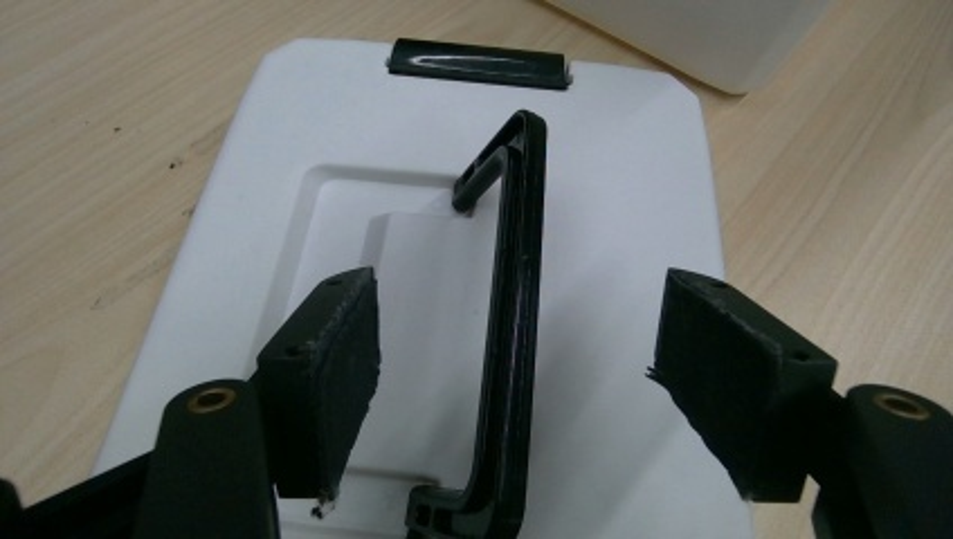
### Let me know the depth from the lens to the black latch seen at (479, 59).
18.7 cm.

